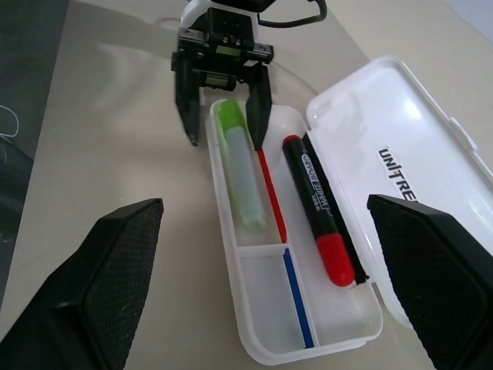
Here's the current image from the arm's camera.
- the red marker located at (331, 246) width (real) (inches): 0.7
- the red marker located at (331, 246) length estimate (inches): 5.2
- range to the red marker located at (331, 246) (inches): 8.6
